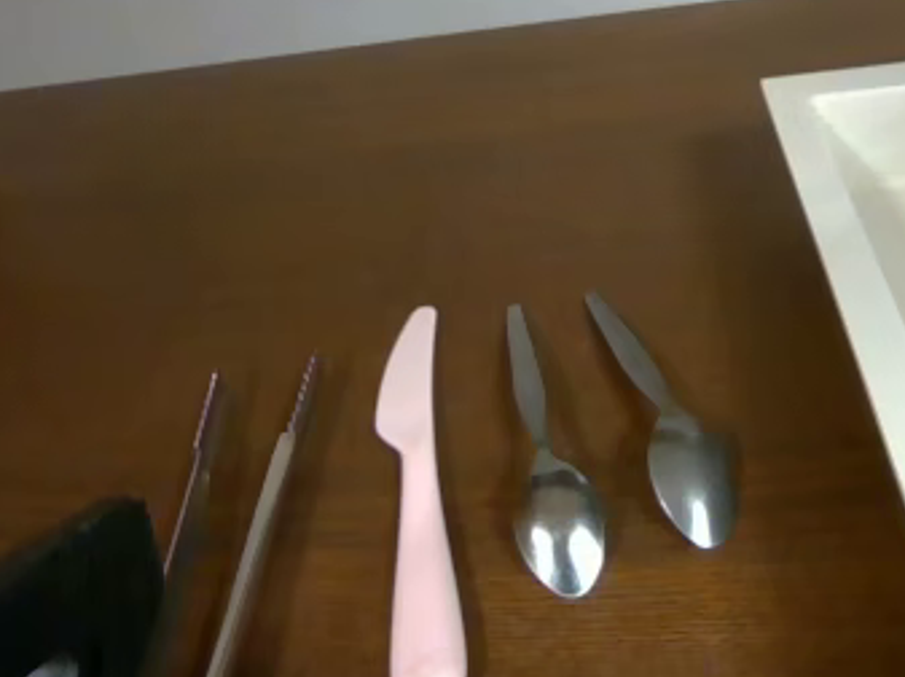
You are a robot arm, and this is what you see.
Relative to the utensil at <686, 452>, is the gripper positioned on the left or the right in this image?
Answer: left
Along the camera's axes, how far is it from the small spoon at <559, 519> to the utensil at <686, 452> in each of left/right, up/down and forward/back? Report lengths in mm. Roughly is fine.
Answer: 41 right, 17 up, 13 forward
